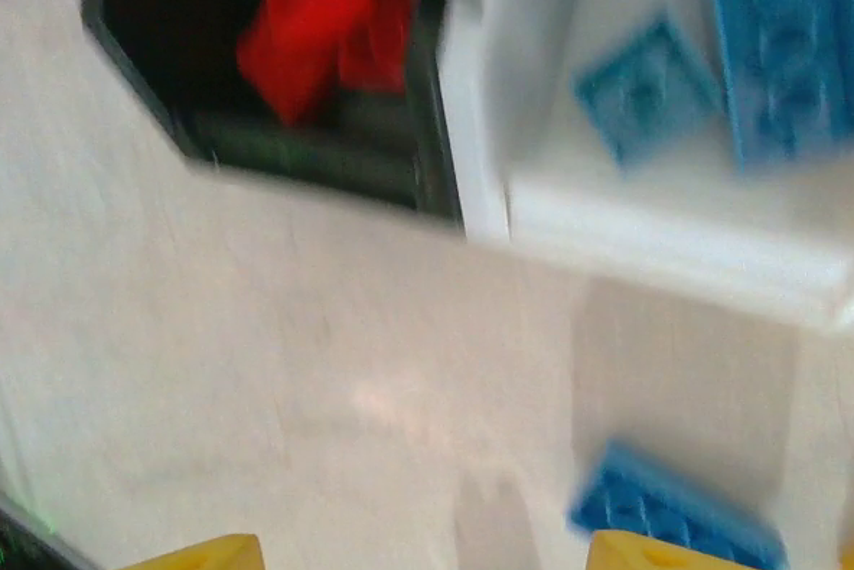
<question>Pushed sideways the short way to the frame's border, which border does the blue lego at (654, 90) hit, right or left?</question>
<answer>right</answer>
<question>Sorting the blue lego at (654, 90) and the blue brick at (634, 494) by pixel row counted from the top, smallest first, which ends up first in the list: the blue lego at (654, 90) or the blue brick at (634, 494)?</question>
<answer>the blue lego</answer>
